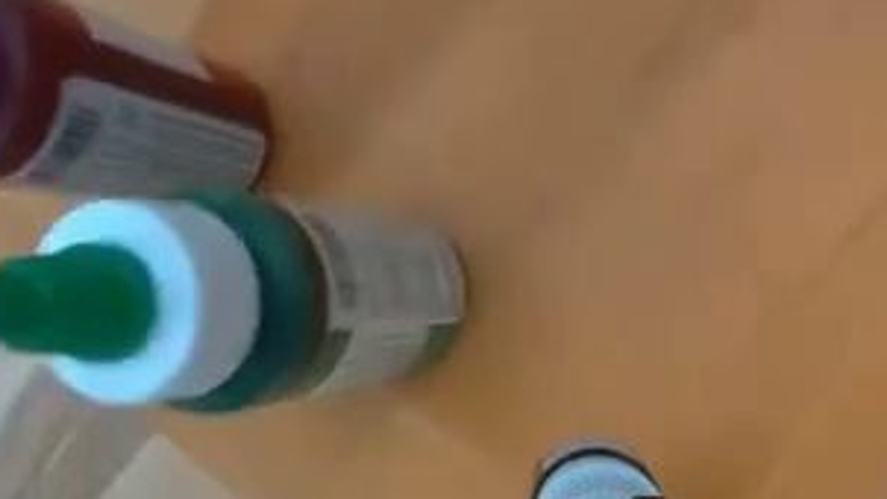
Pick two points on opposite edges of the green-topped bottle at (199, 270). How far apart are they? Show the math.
True span ≈ 3.0 cm
Edge pixels: (199, 195), (199, 409)
Span in the image = 409 − 195 = 214 px
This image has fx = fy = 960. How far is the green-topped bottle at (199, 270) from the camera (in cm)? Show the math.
Distance = focal length × true span ÷ span in the image = 960 × 3.0 ÷ 214 = 13.5 cm
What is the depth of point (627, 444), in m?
0.204
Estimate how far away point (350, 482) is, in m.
0.223
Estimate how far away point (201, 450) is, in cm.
23.3
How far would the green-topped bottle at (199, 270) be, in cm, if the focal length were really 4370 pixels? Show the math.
Distance = focal length × true span ÷ span in the image = 4370 × 3.0 ÷ 214 = 61.3 cm
